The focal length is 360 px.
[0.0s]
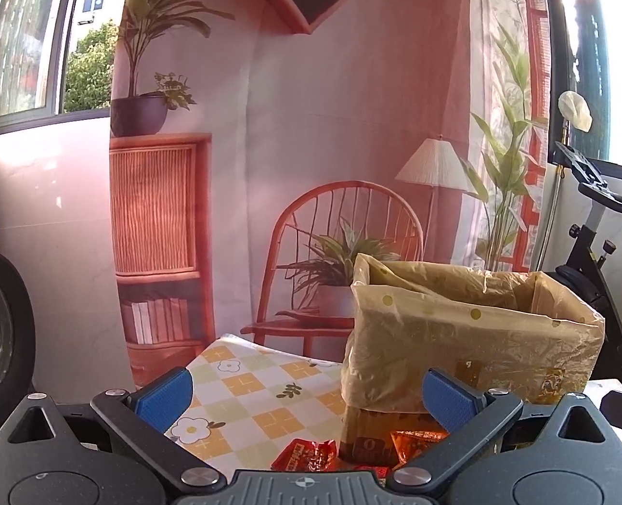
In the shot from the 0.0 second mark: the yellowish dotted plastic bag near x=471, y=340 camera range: 322 mm
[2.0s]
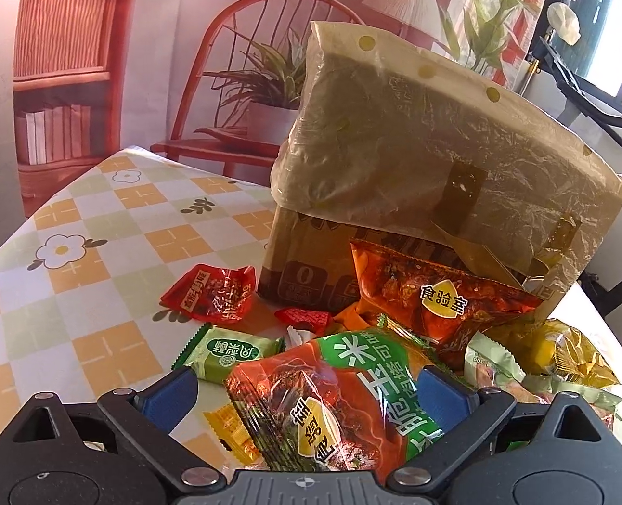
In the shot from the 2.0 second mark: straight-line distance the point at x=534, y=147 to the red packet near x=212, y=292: 285 mm
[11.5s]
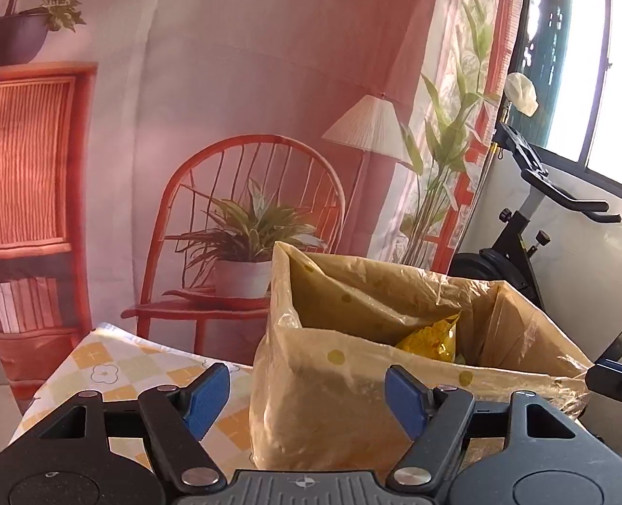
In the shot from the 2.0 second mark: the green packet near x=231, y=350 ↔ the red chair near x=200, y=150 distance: 538 mm
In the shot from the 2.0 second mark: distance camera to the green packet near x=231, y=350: 237 mm
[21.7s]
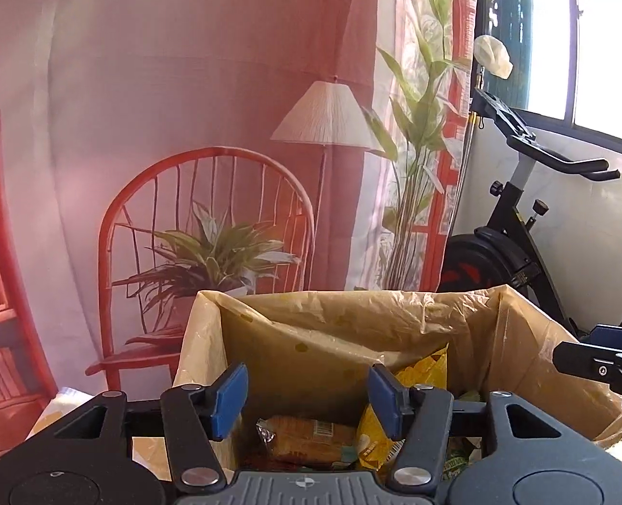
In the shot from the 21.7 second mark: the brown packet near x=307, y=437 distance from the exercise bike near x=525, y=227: 1042 mm
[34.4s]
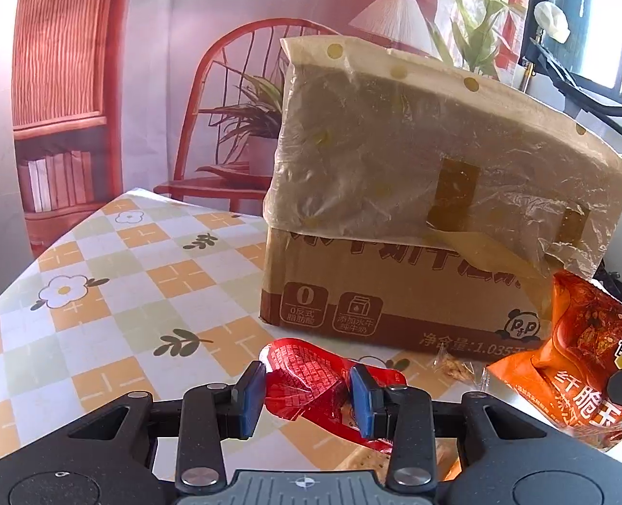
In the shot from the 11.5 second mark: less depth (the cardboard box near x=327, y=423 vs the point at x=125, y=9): the cardboard box near x=327, y=423
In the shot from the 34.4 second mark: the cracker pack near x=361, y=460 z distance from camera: 202 mm
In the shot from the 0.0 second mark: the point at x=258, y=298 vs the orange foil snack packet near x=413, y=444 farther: the point at x=258, y=298
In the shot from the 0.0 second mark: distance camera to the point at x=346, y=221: 815 mm
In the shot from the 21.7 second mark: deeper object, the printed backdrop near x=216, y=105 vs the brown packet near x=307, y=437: the printed backdrop
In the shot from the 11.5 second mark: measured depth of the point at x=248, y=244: 687 mm
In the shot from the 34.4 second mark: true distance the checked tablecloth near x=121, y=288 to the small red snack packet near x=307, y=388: 256 mm
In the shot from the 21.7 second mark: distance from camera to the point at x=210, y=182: 544 mm
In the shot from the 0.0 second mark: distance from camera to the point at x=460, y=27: 766 mm
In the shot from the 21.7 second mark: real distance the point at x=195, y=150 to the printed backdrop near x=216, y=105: 77 mm
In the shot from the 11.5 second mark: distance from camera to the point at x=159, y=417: 77 mm
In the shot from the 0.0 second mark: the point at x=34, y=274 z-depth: 890 mm
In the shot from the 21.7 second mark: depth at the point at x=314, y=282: 757 mm
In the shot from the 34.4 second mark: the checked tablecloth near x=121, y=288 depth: 311 mm
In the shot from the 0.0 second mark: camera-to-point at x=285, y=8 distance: 638 mm
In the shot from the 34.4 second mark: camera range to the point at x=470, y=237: 241 mm
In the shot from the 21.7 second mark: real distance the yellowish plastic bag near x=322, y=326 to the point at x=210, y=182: 337 mm
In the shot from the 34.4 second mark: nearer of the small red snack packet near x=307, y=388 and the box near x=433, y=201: the small red snack packet
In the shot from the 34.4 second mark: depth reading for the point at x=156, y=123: 574 mm
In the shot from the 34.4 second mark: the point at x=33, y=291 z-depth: 282 mm
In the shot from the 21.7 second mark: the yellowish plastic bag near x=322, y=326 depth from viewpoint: 310 mm
